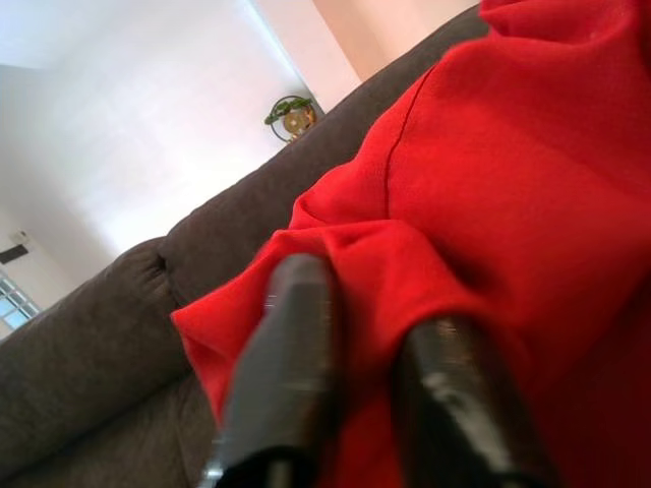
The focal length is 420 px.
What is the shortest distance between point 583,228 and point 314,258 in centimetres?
5.0

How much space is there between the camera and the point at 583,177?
0.254 ft

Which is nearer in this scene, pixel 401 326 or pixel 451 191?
pixel 401 326

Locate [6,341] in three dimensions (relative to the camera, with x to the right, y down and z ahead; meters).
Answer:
(-0.542, 0.162, 0.690)

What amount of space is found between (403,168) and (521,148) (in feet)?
0.084

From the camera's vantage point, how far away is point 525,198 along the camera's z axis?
3.12 inches

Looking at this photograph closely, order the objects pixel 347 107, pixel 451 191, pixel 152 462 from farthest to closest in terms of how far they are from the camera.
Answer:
pixel 152 462 > pixel 347 107 > pixel 451 191

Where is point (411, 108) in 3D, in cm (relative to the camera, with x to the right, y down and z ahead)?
(2.1, -3.4, 10.2)

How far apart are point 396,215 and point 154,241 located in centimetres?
67.0

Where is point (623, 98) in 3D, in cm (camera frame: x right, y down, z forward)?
(5.7, -2.9, 7.9)

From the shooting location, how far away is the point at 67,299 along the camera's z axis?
0.672m

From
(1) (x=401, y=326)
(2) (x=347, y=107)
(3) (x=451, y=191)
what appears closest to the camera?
(1) (x=401, y=326)

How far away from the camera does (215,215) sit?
604 mm

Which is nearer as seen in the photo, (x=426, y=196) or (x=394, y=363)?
(x=394, y=363)

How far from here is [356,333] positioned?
67mm

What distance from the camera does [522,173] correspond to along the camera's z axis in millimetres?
83

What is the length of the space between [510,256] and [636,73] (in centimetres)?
4.4

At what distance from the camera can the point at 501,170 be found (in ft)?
0.278

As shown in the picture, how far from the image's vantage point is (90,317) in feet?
2.081

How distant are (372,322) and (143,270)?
25.62 inches

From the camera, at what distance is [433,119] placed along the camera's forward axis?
0.097 meters
